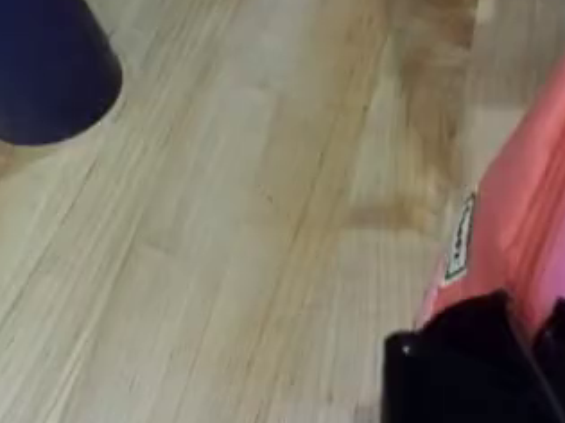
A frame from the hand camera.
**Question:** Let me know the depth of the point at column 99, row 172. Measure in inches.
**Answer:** Approximately 13.0 in.

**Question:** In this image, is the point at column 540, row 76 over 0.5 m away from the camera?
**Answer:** No.

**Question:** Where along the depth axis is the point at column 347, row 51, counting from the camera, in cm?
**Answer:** Approximately 35.4 cm.

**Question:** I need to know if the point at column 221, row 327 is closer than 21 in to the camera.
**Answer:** Yes.

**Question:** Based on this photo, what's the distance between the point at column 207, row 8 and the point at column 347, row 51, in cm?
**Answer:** Approximately 8.4 cm.

